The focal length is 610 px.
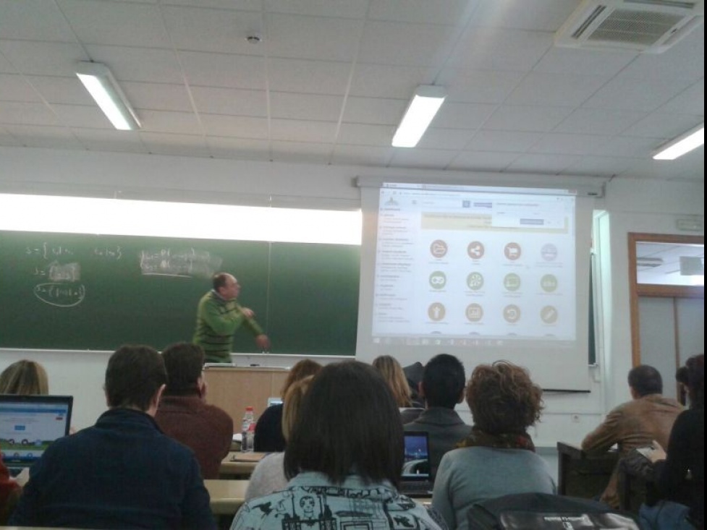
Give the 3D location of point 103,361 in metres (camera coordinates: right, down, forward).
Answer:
(-2.38, 0.92, 5.85)

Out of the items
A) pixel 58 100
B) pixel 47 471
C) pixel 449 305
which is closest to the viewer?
pixel 47 471

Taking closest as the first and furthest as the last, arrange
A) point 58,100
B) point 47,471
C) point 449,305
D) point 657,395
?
point 47,471, point 657,395, point 58,100, point 449,305

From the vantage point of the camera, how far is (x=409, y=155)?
5.82 meters

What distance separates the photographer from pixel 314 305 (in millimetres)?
6026

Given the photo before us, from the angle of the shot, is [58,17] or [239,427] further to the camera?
[239,427]

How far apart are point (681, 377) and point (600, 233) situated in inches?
162

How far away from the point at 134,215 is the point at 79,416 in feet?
6.53

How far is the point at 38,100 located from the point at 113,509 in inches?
160

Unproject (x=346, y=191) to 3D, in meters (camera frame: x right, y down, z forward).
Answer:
(-0.07, -0.74, 6.18)

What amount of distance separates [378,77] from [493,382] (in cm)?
265

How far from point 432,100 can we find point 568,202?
2.54m

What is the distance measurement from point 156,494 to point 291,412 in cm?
49

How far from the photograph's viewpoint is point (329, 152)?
583 cm

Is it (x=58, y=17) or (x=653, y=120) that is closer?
(x=58, y=17)

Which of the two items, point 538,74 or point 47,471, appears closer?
point 47,471

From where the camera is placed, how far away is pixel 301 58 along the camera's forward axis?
12.9ft

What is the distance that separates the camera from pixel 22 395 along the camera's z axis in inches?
95.5

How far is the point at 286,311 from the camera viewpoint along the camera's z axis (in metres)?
5.99

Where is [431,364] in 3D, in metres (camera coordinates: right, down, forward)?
(0.38, 0.48, 2.97)

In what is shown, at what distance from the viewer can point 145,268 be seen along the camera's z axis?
19.3 ft

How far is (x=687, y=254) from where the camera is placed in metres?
6.75

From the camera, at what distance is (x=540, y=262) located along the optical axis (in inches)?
244
